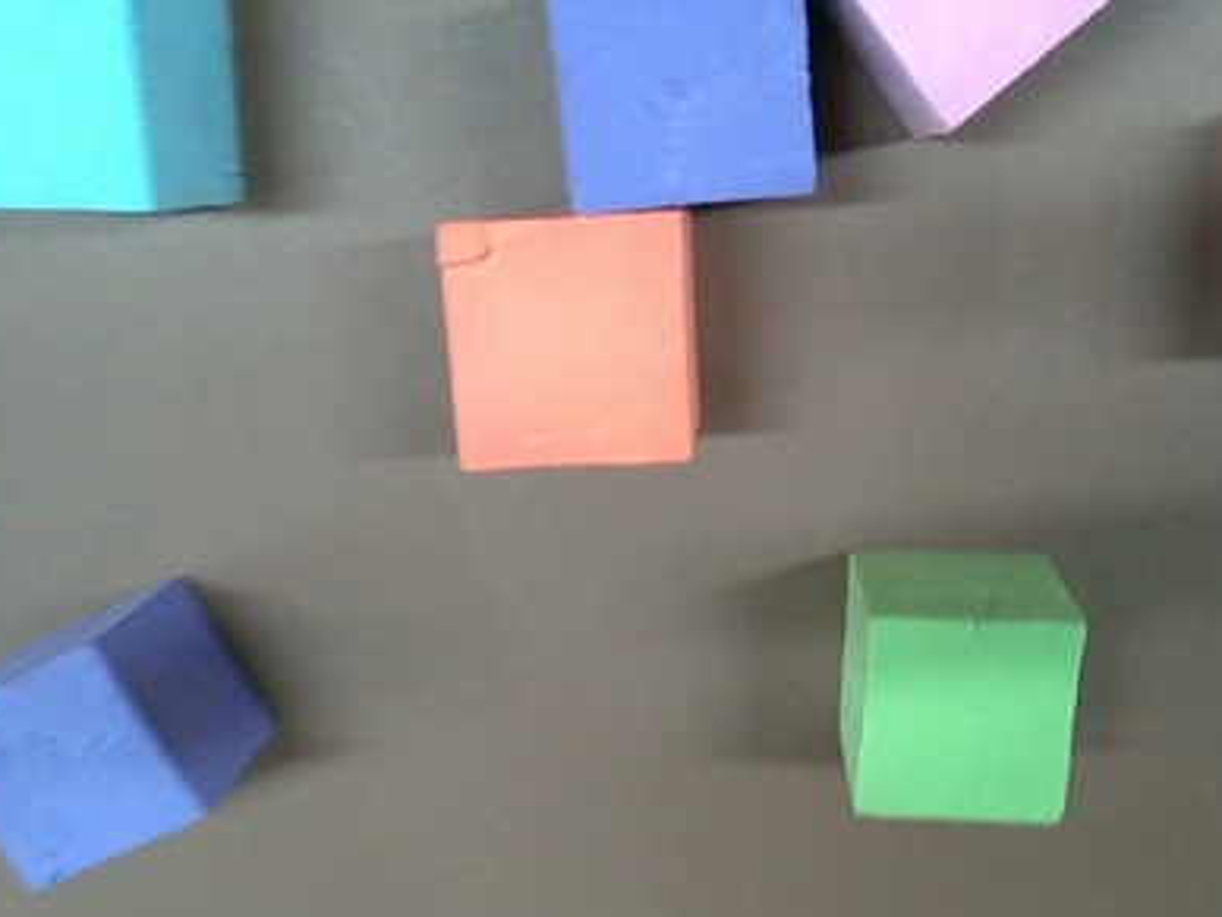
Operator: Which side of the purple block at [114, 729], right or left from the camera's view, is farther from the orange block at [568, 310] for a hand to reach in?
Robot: left
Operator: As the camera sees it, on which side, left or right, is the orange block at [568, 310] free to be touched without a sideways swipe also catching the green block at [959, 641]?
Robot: left
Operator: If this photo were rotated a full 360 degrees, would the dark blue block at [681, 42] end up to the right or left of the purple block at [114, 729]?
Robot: right
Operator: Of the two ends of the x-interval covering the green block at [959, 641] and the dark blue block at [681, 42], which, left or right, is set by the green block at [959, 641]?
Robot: right
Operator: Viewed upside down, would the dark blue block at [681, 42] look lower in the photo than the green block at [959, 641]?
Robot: yes
